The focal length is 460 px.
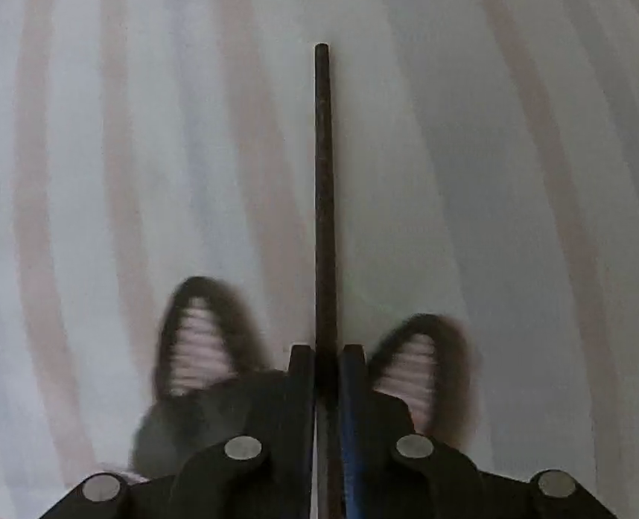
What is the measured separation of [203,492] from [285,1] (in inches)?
5.98

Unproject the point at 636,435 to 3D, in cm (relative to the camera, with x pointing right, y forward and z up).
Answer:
(11.8, 13.4, -6.8)

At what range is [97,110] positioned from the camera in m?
0.138

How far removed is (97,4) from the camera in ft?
0.464

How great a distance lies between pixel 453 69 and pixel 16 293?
0.549ft

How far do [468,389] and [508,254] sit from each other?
45 millimetres

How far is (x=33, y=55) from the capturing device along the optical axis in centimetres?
13.8

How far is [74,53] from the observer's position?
0.139 metres

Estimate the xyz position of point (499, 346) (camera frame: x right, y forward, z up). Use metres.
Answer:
(0.057, 0.137, -0.028)

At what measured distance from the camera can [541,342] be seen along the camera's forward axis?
0.449ft

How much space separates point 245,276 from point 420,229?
0.055m

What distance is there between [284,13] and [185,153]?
0.061 meters

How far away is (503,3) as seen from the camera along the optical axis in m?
0.147

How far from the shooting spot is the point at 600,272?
13.8 centimetres

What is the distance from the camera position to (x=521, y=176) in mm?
141

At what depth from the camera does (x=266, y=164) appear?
0.139 m

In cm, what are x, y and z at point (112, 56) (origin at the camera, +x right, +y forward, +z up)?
(-7.4, 14.0, 7.1)

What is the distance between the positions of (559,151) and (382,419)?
0.371 feet
